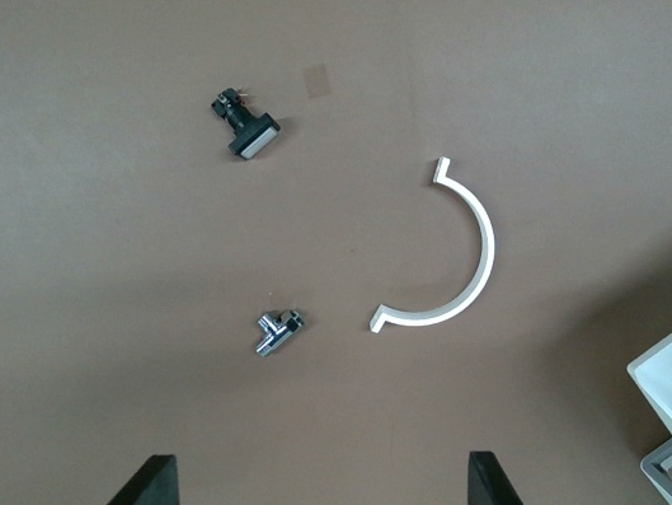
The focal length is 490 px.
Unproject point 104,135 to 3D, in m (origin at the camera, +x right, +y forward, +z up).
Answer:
(-0.234, 0.513, 0.118)

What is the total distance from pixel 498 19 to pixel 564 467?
1.648 ft

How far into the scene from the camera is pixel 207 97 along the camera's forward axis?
505mm

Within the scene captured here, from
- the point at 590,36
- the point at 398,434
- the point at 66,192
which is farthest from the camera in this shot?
the point at 398,434

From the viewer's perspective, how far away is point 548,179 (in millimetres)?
510

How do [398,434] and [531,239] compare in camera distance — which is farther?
[398,434]

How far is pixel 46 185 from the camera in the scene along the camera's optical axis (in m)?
0.52

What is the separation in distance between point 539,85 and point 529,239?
15.7 cm

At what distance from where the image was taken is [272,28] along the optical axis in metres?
0.49

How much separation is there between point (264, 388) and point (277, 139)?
272 millimetres

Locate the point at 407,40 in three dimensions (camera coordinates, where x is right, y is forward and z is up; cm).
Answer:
(7.1, 49.3, 20.9)

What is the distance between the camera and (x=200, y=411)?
0.56m

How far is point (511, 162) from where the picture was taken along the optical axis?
1.669 feet

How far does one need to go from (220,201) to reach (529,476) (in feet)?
1.56

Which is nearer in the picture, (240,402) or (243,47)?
(243,47)

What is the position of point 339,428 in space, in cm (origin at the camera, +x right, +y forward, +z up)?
(0.4, 55.6, -20.2)

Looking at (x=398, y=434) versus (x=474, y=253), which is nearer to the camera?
(x=474, y=253)

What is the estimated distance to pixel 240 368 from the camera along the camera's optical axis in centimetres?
54.8

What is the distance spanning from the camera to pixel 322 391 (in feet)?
1.80

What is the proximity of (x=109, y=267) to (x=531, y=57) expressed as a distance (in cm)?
48.7

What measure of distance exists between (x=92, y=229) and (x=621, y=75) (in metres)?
0.57

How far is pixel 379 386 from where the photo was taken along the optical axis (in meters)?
0.55

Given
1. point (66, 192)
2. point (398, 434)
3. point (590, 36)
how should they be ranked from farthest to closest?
point (398, 434)
point (66, 192)
point (590, 36)
